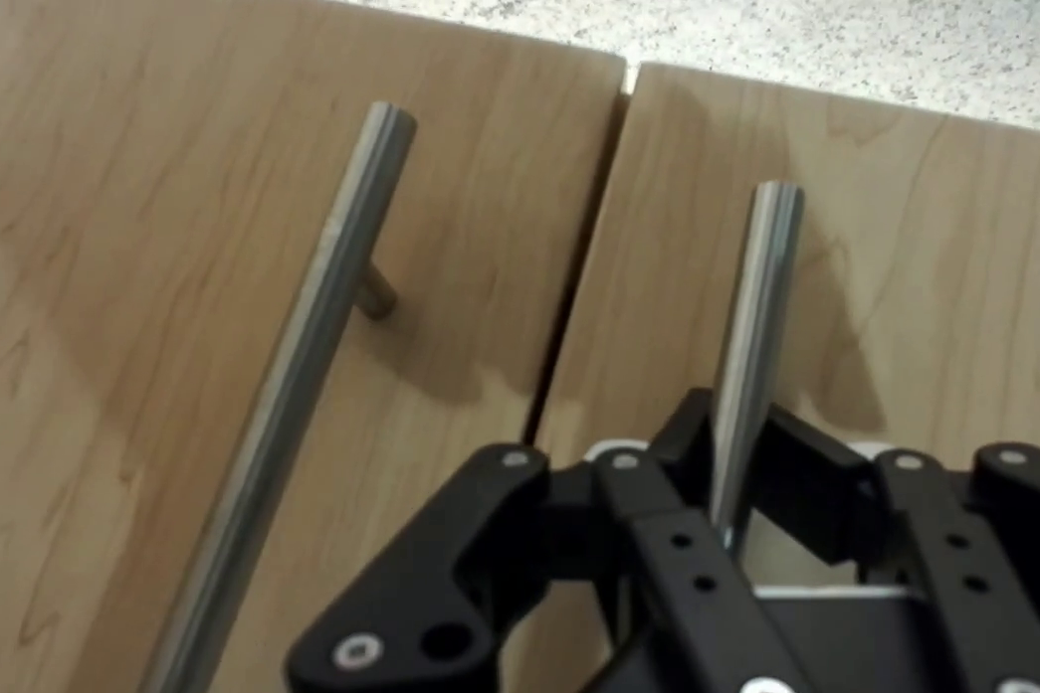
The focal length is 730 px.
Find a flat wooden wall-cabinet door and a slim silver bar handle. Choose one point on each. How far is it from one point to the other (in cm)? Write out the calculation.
Flat wooden wall-cabinet door: at (1008, 327), depth ≈ 18.0 cm
Slim silver bar handle: at (761, 290), depth ≈ 14.9 cm
Difference across the image ≈ 6.8 cm
Depth difference = 18.0 − 14.9 = 3.1 cm
Distance = √(difference across the image² + depth difference²) = √(6.8² + 3.1²) = 7.5 cm
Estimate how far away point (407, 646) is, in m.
0.09
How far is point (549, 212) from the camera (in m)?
0.20
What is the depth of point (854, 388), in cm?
17.7
